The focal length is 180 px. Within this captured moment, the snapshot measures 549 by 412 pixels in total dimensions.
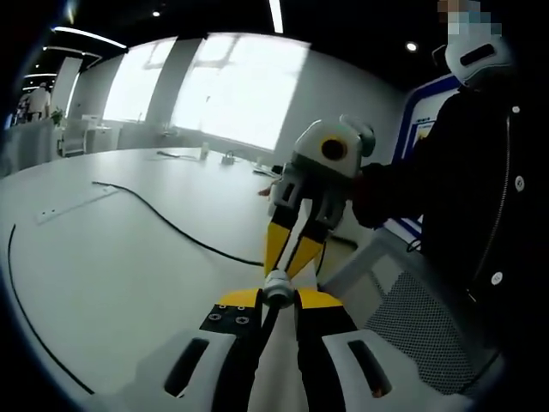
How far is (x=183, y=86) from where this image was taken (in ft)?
7.086

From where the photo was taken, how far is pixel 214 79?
2091 mm

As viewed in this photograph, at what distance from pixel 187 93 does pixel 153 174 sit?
2.473 meters

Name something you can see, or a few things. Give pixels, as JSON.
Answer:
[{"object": "round cable gland", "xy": [276, 286]}]

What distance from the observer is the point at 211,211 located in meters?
0.484

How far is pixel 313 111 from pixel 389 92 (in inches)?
47.94

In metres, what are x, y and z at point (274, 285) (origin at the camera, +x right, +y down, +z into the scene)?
(-0.002, 0.050, 0.109)

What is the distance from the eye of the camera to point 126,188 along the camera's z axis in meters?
0.410

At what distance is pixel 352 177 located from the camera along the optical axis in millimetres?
190

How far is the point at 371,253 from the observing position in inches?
10.73

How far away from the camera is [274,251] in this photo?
6.03 inches

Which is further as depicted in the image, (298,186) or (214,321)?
(298,186)

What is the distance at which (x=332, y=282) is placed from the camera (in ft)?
1.006

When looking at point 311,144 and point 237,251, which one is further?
point 237,251

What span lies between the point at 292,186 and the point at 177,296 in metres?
0.211

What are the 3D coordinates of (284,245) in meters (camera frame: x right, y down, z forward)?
(0.006, 0.033, 0.159)

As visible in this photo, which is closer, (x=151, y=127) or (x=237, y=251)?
(x=237, y=251)

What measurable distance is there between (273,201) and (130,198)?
442mm
